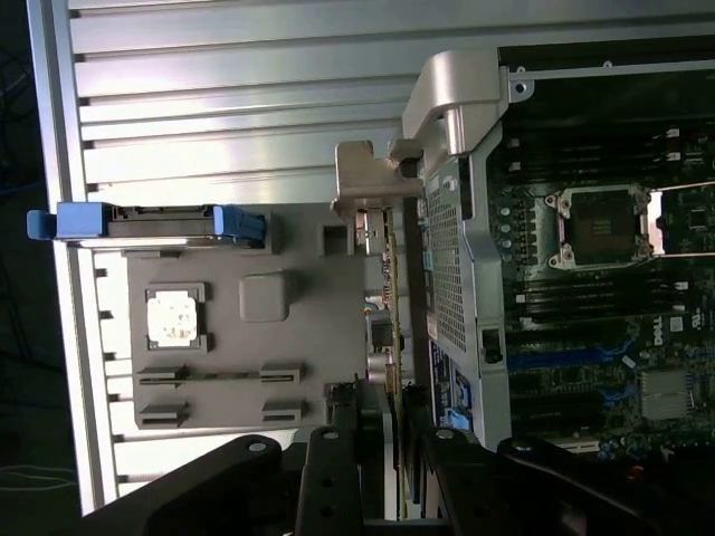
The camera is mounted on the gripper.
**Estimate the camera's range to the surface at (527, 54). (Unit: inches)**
9.6 inches

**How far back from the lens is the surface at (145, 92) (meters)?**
0.405 meters

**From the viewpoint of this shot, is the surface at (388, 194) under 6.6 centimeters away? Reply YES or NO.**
NO

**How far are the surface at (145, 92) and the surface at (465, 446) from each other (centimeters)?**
43.0 centimeters

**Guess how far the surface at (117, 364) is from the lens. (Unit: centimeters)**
41.6 centimeters

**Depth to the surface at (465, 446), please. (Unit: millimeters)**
101 millimeters

